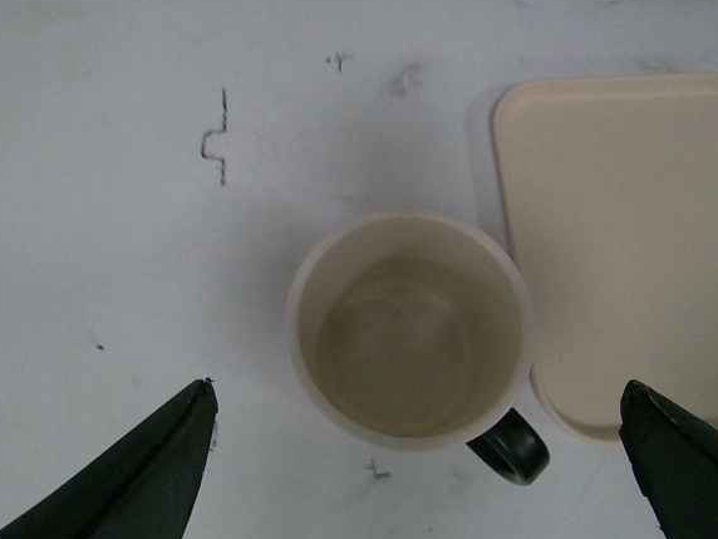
In the image, the beige plate near (x=632, y=175) is, relative to the handle, on the right.
Relative to the mug, the beige plate near (x=632, y=175) is on the right in the image.
the depth move for the handle to reach the beige plate near (x=632, y=175), relative to the camera, is farther
Vertical direction of the beige plate near (x=632, y=175) from the mug in the frame: up
Considering only the image's vertical axis, the way the beige plate near (x=632, y=175) lies from the handle is up.
